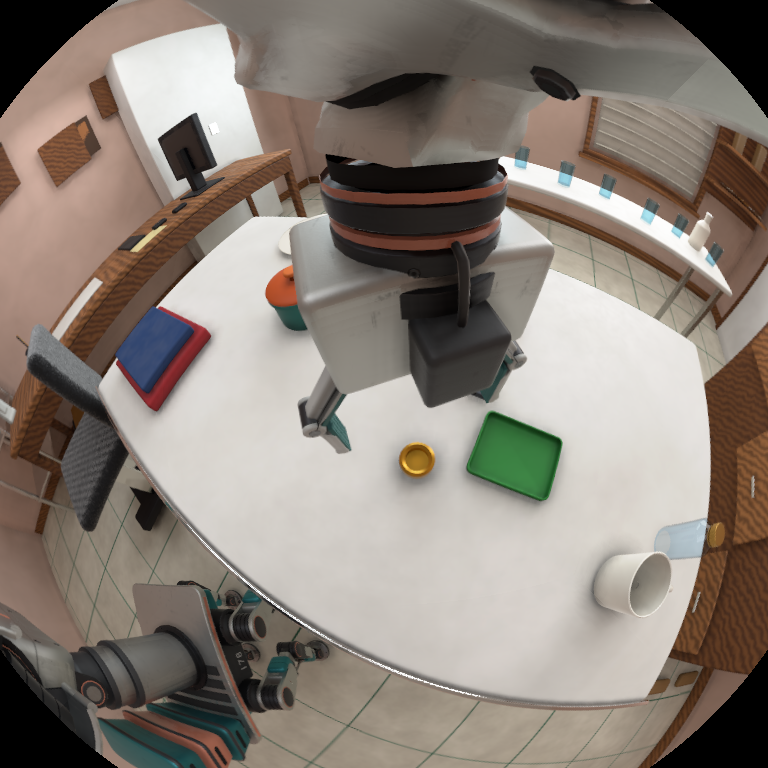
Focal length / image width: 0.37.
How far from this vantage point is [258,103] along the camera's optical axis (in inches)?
62.60

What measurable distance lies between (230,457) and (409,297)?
0.45 metres

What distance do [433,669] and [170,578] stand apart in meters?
1.42

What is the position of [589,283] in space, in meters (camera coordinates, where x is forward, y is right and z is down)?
(1.531, 1.452, -0.710)

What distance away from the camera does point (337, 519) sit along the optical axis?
1.161ft

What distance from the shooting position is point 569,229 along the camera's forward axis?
1.90 meters

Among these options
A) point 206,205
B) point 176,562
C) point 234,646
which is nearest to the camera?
point 234,646

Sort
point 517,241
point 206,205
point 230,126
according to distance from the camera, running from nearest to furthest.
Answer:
1. point 517,241
2. point 206,205
3. point 230,126

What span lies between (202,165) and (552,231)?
2.67 metres

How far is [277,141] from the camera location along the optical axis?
2.08 m

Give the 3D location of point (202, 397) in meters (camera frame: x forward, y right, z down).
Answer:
(0.479, -0.361, 0.027)

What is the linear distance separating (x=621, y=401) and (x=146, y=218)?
289.2 cm

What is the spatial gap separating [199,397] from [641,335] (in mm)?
970

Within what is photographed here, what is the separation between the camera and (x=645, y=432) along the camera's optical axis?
348 mm

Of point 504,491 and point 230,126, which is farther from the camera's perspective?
point 230,126

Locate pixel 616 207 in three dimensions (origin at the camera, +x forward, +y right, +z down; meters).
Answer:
(0.786, 1.060, -0.804)

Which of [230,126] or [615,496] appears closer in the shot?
[615,496]

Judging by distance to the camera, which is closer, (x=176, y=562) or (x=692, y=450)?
(x=692, y=450)

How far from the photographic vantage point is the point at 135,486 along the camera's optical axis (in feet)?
2.94

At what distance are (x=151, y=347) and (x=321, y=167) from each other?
3.24 meters

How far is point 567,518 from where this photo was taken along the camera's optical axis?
312 millimetres

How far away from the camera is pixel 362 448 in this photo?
40.3 cm

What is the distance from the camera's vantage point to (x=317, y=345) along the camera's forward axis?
95mm
